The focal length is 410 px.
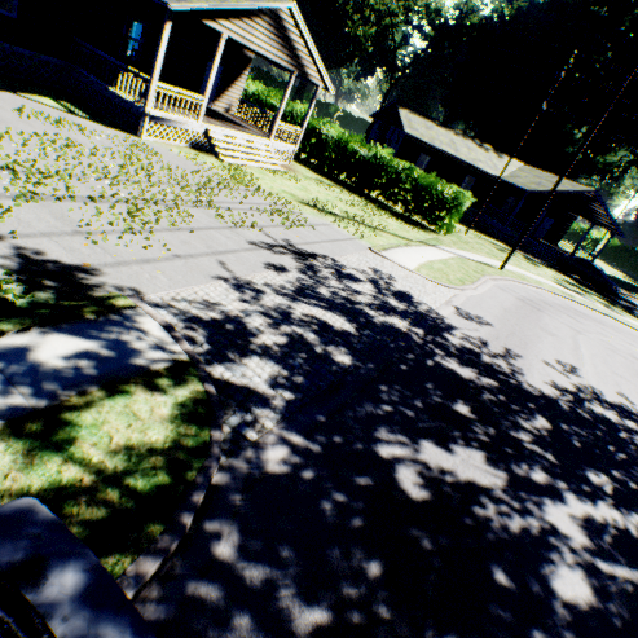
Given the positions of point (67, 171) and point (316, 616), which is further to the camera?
point (67, 171)

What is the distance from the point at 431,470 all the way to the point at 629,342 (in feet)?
64.6

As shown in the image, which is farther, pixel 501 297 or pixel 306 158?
pixel 306 158

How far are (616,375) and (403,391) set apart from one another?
11106 mm

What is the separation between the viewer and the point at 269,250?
35.8 ft

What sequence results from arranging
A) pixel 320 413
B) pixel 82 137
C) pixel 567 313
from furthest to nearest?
pixel 567 313
pixel 82 137
pixel 320 413

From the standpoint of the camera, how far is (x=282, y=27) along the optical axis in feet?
56.0

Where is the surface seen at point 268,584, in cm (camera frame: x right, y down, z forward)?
(-45, 239, 393)

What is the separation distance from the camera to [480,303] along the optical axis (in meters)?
15.0

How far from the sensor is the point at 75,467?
13.1 feet

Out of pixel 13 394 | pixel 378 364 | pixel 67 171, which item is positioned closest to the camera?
pixel 13 394

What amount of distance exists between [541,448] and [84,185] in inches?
445

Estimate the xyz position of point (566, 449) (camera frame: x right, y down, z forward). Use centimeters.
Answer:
(495, 258, 842)

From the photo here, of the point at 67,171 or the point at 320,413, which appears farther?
the point at 67,171

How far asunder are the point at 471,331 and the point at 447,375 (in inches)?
139

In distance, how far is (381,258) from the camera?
14639mm

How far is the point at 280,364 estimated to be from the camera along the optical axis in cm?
676

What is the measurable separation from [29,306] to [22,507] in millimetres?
3937

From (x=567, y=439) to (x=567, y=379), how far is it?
3.75 metres

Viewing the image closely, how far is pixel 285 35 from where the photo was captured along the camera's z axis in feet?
57.2

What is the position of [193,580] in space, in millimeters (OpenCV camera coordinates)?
(-1068, 2220, 3707)

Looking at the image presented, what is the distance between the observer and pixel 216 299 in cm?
767

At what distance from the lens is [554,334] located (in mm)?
15694
